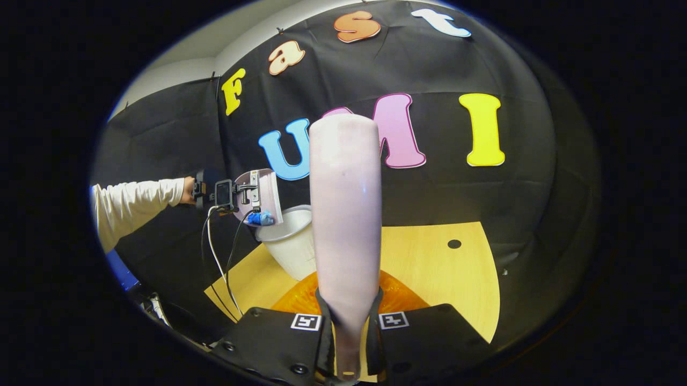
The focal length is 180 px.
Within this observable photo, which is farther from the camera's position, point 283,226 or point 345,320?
point 283,226

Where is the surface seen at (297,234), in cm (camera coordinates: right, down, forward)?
(-12.4, 11.2, 43.3)

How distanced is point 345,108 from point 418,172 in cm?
38.4

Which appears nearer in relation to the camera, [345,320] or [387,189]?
[345,320]

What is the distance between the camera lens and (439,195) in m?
0.578

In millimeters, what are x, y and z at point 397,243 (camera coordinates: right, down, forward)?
(200, 199, 605)

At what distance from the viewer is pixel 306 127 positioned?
0.657 m

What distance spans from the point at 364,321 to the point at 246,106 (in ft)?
3.658

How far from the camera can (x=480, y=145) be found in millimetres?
433

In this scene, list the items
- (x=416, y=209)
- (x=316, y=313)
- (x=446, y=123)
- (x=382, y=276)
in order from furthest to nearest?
(x=416, y=209)
(x=446, y=123)
(x=382, y=276)
(x=316, y=313)

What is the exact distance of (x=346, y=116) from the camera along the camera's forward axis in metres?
0.082

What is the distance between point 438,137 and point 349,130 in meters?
0.553

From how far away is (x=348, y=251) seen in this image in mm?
84

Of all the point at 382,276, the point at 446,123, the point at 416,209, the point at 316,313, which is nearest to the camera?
the point at 316,313

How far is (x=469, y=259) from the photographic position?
1.320 ft

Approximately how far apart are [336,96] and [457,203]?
0.660 m

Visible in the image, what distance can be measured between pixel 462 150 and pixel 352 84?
481 millimetres

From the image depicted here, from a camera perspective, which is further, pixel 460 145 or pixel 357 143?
pixel 460 145

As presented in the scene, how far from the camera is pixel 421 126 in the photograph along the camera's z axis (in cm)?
49.7

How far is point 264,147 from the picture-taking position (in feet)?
2.609

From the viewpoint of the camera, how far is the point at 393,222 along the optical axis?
0.709 meters

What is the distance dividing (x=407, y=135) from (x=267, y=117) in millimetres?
666

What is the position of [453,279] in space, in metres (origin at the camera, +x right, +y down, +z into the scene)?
(0.308, 0.263, 0.362)
